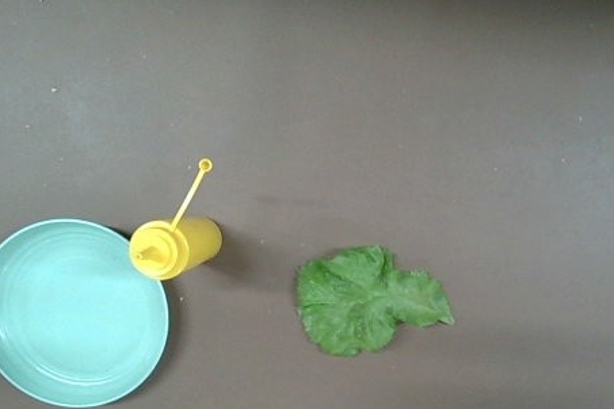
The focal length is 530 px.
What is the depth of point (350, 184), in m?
0.549
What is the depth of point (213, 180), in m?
0.546
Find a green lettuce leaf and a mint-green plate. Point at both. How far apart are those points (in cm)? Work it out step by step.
Green lettuce leaf: at (353, 295), depth ≈ 55.6 cm
Mint-green plate: at (69, 320), depth ≈ 55.7 cm
Offset in the image plane ≈ 30.3 cm
Depth offset = 55.7 - 55.6 = 0.1 cm
Total distance = √(offset in the image plane² + depth offset²) = √(30.3² + 0.1²) = 30.3 cm
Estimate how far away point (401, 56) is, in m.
0.532
